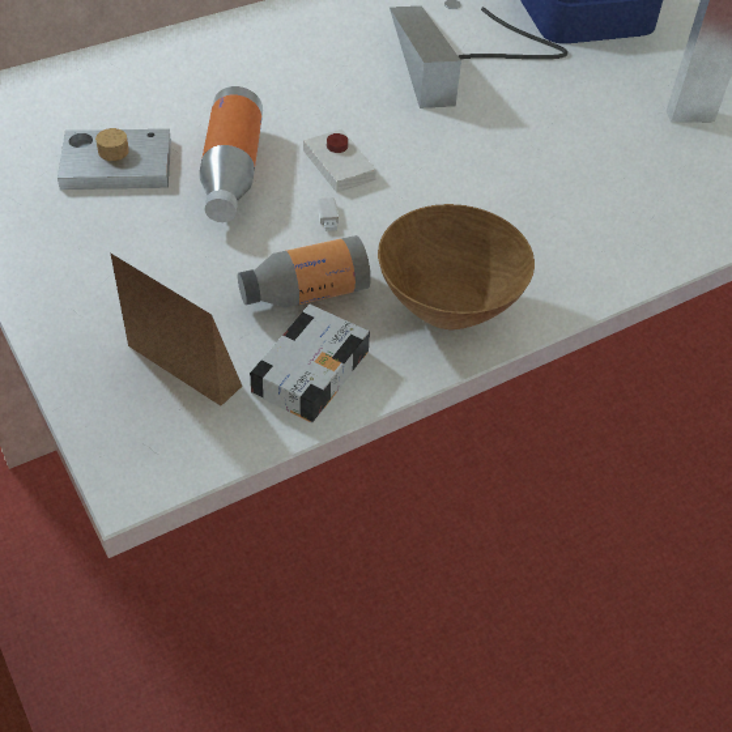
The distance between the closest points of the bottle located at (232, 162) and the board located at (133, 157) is 0.036 m.
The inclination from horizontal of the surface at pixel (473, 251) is 55 deg.
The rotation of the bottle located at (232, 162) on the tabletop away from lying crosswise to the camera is 89 deg.
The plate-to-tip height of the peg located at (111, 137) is 0.017 m.
